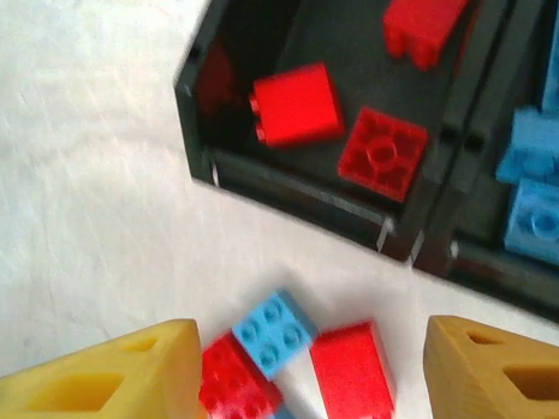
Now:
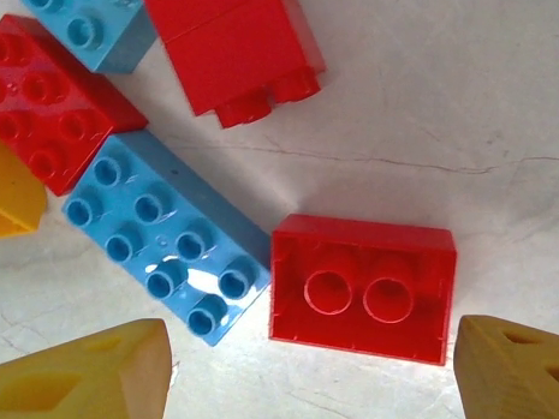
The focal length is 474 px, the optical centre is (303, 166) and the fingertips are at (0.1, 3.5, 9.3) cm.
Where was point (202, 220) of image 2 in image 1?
out of view
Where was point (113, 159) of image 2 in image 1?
out of view
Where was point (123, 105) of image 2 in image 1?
[276, 394]
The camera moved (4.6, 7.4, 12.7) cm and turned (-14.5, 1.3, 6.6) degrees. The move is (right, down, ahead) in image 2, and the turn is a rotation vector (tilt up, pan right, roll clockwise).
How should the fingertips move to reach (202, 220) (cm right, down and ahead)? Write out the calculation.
In image 1: out of view, so can't triangulate
Depth: about 13.4 cm
Right of the camera = (x - centre x) * depth / focal length = (202 - 303) * 13.4 / 474 = -2.9 cm
Down from the camera = (y - centre y) * depth / focal length = (220 - 166) * 13.4 / 474 = 1.5 cm
Offset = (right, down, depth) - fingertips = (-2.9, 1.5, 13.4) - (0.1, 3.5, 9.3) = (-3.0, -2.0, 4.1) cm
Is that point where the fingertips would close? no
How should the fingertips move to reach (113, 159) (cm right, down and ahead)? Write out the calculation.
In image 1: out of view, so can't triangulate
Depth: about 13.5 cm
Right of the camera = (x - centre x) * depth / focal length = (113 - 303) * 13.5 / 474 = -5.4 cm
Down from the camera = (y - centre y) * depth / focal length = (159 - 166) * 13.5 / 474 = -0.2 cm
Offset = (right, down, depth) - fingertips = (-5.4, -0.2, 13.5) - (0.1, 3.5, 9.3) = (-5.5, -3.7, 4.2) cm
Is that point where the fingertips would close? no
